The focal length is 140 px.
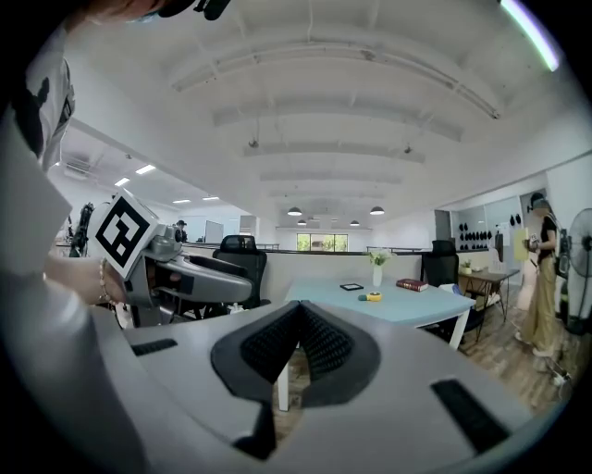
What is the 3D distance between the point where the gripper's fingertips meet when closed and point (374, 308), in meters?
0.768

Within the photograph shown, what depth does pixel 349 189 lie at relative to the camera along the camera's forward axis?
5.493 metres

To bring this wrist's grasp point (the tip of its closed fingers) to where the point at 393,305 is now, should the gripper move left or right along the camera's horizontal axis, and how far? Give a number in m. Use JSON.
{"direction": "right", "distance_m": 0.544}

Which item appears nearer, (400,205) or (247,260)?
(247,260)

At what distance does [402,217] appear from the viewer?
4.760 m

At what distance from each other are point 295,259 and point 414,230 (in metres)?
4.899

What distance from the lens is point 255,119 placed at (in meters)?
2.400

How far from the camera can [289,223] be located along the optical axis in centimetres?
720.5

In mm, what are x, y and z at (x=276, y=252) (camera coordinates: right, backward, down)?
(-245, -1400, 190)

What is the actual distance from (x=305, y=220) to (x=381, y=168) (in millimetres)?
4222

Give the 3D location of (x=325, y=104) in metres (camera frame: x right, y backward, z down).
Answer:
(0.477, -2.086, -2.482)

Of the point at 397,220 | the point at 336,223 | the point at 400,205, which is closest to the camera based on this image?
the point at 400,205

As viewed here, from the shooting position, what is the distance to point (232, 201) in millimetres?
3877

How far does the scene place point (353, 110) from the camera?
2.056m

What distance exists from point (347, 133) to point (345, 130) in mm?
146

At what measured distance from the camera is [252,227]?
5773 mm

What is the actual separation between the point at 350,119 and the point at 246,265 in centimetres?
343.9

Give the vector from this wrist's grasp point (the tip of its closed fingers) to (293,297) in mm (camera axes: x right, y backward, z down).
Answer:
(-33, -716, 345)

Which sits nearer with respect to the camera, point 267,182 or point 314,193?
point 267,182

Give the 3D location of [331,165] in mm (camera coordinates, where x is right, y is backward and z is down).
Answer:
(1035, -4282, -2255)

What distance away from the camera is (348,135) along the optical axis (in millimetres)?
3014

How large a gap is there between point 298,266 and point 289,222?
5.922 m

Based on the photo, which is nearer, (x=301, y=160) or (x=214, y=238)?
(x=301, y=160)

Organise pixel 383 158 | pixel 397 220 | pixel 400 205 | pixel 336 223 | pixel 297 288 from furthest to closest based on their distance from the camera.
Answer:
pixel 336 223
pixel 397 220
pixel 400 205
pixel 383 158
pixel 297 288

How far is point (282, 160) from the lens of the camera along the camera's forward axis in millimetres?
4166

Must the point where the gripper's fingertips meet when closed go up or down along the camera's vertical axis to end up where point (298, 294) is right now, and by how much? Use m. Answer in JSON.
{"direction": "down", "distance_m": 0.348}

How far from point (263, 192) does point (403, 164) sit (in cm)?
534.0
